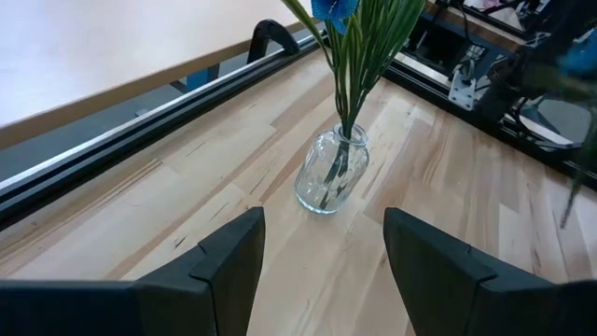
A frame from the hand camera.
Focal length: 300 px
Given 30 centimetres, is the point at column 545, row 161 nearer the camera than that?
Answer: Nope.
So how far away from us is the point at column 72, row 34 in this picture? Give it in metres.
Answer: 0.436
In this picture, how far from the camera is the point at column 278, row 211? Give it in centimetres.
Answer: 32.4
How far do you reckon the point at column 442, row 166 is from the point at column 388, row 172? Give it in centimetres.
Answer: 11.0
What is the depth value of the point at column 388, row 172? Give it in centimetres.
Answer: 42.4
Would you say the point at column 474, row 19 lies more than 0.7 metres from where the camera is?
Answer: Yep.
